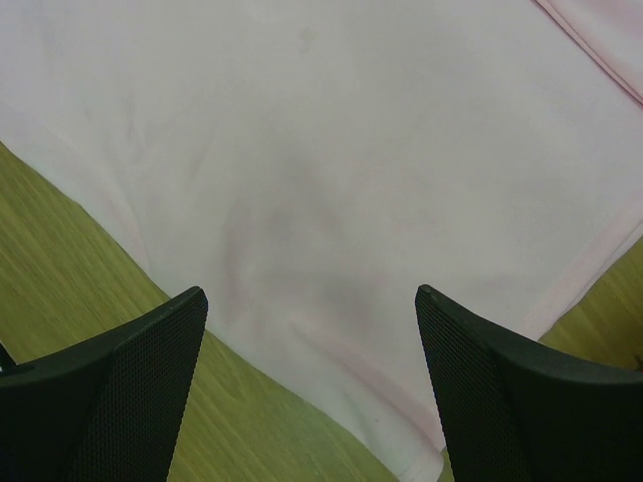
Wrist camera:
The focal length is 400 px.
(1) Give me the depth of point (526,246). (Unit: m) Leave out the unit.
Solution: 0.242
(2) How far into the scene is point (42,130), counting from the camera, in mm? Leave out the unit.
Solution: 250
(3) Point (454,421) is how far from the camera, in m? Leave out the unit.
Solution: 0.109
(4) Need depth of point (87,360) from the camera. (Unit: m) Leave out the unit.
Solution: 0.082
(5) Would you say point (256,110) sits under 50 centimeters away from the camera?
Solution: Yes
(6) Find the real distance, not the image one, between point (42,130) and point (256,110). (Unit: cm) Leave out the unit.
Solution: 13.9
